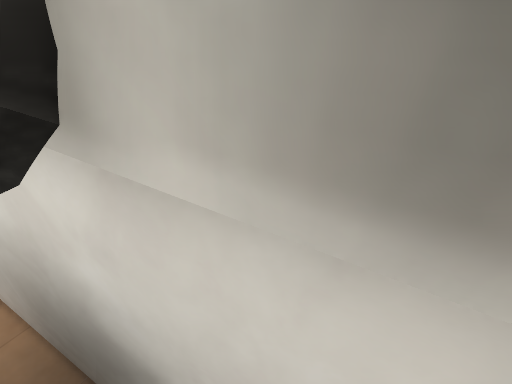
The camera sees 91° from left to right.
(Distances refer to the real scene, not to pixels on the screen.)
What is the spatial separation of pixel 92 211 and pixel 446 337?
2.088 ft

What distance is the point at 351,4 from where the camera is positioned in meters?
0.105

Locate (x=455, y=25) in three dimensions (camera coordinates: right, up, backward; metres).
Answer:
(0.073, 0.061, -0.093)

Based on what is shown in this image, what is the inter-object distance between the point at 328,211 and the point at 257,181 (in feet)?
0.157

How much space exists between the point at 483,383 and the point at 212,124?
394 millimetres

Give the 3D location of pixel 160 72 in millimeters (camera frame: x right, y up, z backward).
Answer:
(-62, 78, -165)

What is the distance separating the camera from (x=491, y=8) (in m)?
0.088

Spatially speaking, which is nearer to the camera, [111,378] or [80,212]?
[80,212]

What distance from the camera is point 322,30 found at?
0.372 feet

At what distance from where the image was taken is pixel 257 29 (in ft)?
0.414

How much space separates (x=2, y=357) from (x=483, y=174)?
2.131m

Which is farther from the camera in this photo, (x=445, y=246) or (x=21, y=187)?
(x=21, y=187)

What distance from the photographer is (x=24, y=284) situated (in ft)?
3.771

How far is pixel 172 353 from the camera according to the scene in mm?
659

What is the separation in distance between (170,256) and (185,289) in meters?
0.077

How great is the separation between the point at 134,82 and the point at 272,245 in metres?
0.247

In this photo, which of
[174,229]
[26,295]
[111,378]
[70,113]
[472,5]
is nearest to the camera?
[472,5]

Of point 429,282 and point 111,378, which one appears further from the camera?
point 111,378

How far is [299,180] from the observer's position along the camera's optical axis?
14.9 centimetres

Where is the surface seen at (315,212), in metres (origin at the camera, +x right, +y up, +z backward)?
(0.036, -0.012, -0.153)

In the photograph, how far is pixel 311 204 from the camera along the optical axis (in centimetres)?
15.2

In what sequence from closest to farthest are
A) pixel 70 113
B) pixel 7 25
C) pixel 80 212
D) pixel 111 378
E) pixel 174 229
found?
1. pixel 7 25
2. pixel 70 113
3. pixel 174 229
4. pixel 80 212
5. pixel 111 378

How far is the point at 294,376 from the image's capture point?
44.2cm
